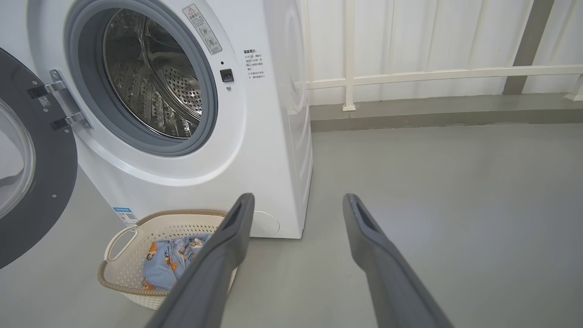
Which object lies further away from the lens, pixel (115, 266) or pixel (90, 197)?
pixel (90, 197)

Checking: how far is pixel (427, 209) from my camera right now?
roughly 0.667 m

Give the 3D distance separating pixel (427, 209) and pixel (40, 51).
roughly 1.006 m

